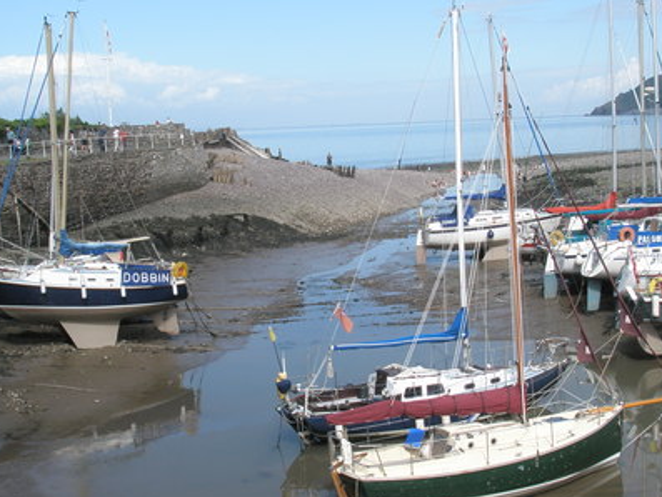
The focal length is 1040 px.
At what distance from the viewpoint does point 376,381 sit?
20493 millimetres

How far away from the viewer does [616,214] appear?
37.8 metres

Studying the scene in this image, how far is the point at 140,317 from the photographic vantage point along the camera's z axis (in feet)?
101

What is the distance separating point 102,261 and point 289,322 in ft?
21.2

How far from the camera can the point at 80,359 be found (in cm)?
2822

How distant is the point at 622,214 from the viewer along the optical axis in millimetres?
37566

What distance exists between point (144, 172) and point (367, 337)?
28.4 meters

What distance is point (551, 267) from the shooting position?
1379 inches

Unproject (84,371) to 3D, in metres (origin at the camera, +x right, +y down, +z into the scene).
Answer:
(-6.37, 3.18, 27.10)

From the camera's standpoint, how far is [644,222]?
34.4 m

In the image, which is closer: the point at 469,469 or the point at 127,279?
the point at 469,469

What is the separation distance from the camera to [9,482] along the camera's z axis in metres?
19.3

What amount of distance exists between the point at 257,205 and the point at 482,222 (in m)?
17.1

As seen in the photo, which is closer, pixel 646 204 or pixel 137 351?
pixel 137 351

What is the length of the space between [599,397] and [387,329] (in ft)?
39.1

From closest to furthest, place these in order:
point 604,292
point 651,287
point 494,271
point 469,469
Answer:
point 469,469 → point 651,287 → point 604,292 → point 494,271

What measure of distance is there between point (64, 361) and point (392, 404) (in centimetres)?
1214

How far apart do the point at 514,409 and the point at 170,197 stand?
41548 millimetres

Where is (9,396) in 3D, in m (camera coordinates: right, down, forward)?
(-7.43, 3.42, 24.27)

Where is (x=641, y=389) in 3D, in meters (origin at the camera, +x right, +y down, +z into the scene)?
(7.22, 3.28, 23.88)

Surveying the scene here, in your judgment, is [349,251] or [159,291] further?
[349,251]

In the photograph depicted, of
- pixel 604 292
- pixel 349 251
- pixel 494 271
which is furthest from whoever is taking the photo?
pixel 349 251

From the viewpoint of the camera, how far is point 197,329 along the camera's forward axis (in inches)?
1283
